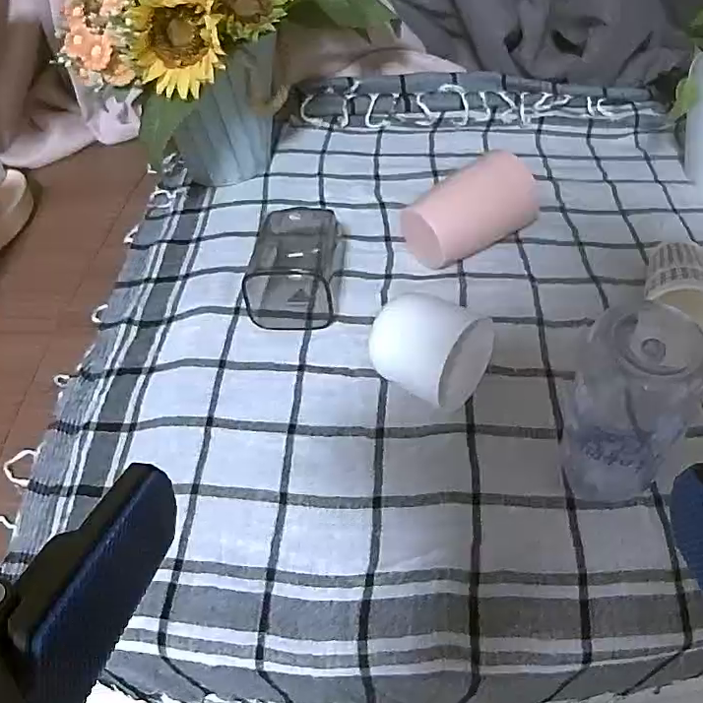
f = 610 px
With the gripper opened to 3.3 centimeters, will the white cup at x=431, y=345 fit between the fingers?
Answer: no
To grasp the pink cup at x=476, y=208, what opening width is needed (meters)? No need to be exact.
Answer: approximately 0.07 meters
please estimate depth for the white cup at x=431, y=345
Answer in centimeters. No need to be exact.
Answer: approximately 37 centimeters
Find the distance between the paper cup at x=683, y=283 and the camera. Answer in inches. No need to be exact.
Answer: approximately 16 inches
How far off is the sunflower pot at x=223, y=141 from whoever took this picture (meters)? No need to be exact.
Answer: approximately 0.58 meters
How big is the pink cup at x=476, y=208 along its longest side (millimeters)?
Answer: approximately 122 millimeters
